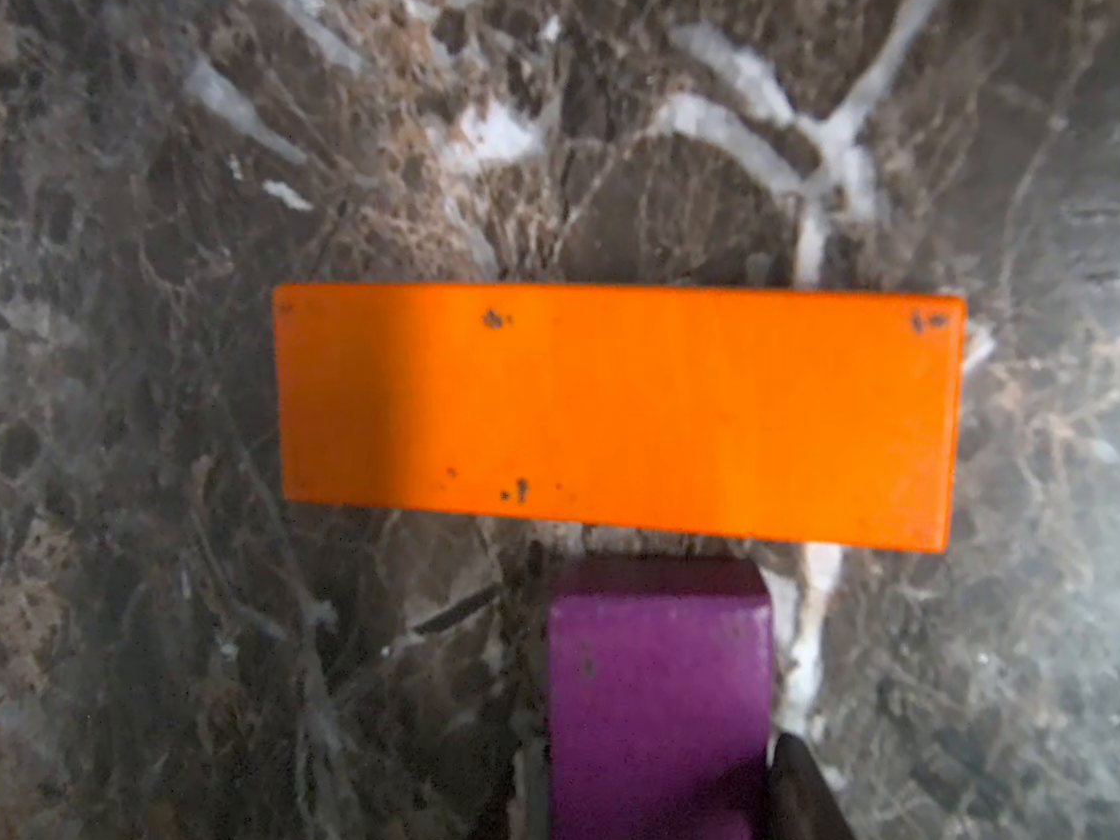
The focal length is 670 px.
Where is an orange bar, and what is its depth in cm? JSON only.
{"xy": [730, 413], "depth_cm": 8.2}
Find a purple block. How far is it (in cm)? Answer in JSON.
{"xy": [656, 630], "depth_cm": 8.5}
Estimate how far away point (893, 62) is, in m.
0.088
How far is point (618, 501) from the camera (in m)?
0.086
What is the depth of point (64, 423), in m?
0.117
